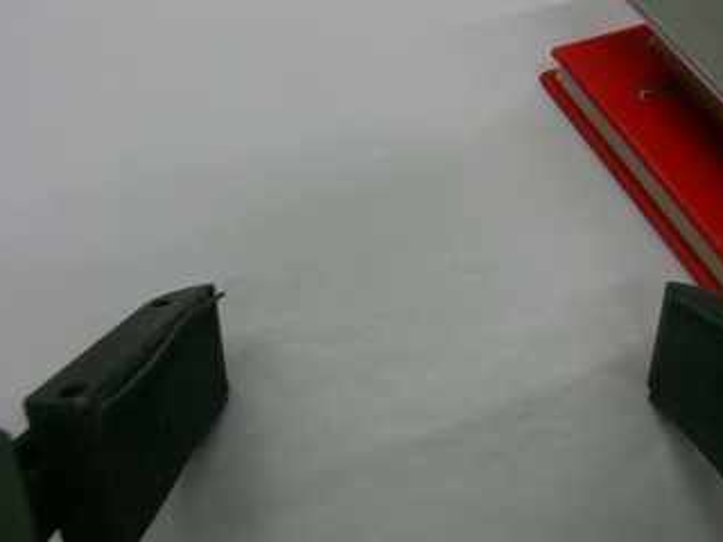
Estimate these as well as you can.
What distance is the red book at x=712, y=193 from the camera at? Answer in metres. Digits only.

0.102

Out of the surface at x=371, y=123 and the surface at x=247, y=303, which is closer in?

surface at x=247, y=303

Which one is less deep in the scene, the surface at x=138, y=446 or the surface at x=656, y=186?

surface at x=138, y=446

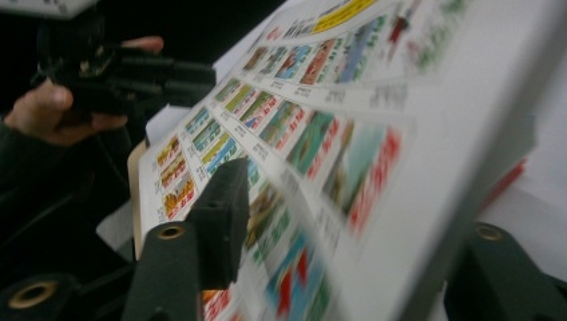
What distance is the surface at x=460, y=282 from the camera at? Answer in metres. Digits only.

0.062

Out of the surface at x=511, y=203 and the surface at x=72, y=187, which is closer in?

surface at x=511, y=203

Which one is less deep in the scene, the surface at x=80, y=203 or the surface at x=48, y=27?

surface at x=48, y=27

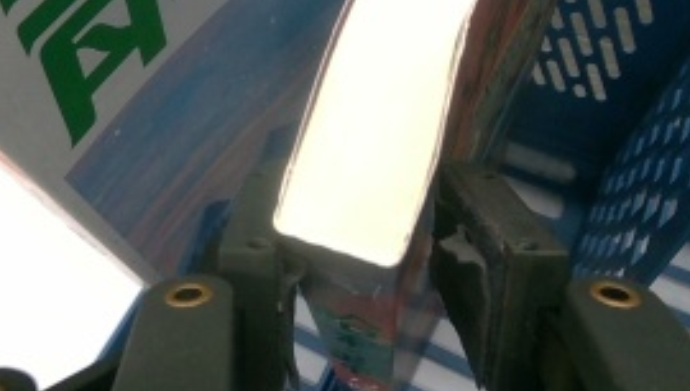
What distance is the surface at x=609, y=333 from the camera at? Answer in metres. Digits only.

0.067

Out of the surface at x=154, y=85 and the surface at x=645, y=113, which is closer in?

surface at x=154, y=85

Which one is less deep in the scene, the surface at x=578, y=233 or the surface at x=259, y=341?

surface at x=259, y=341

